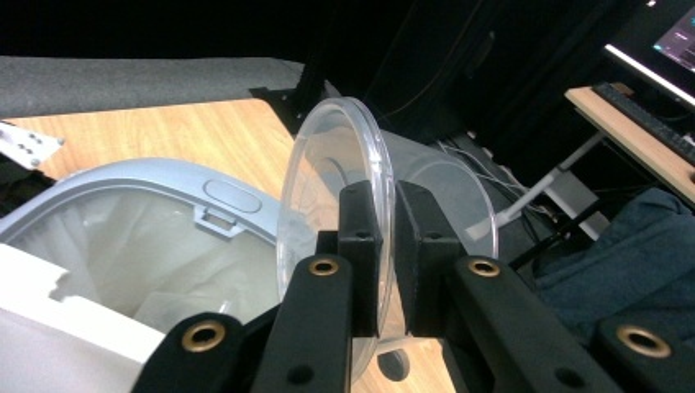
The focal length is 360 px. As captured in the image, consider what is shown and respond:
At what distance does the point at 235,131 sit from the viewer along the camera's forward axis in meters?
0.654

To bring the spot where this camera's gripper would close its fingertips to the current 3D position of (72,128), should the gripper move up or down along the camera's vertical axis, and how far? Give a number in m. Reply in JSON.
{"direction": "up", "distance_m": 0.107}

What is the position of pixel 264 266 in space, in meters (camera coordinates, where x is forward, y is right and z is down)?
(0.302, -0.069, 0.060)

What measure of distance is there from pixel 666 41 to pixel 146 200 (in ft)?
5.473

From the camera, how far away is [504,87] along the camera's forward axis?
6.451ft

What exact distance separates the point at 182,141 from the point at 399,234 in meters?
0.587

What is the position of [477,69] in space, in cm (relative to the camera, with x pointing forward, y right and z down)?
(160.8, 59.4, -57.3)

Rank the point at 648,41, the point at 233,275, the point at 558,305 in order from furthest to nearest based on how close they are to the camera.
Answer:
the point at 648,41 > the point at 558,305 > the point at 233,275

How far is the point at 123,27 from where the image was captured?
1.263 meters

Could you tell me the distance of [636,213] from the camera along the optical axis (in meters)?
0.756

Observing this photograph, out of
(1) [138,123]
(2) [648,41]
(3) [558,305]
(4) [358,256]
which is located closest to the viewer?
(4) [358,256]

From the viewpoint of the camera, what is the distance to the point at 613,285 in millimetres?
771

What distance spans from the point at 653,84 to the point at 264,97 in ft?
5.224

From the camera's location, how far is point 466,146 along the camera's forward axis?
2.164 m

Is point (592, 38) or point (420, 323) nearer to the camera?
point (420, 323)

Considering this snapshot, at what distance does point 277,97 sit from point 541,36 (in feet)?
4.391

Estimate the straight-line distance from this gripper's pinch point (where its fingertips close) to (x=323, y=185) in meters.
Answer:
0.078

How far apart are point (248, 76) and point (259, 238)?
5.591 feet

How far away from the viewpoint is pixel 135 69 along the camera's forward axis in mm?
1489

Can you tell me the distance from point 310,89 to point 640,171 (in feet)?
4.769

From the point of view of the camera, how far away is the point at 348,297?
6.3 cm

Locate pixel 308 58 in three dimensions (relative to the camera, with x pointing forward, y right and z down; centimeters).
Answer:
(161.8, -17.1, -62.8)

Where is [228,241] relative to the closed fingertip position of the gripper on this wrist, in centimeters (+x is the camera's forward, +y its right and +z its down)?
(13.1, -8.9, 2.5)

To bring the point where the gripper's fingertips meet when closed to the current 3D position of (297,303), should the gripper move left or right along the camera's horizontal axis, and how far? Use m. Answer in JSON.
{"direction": "left", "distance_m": 0.017}

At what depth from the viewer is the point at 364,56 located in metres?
1.550

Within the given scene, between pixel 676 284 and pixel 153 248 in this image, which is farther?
pixel 676 284

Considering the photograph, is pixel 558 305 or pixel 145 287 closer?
pixel 145 287
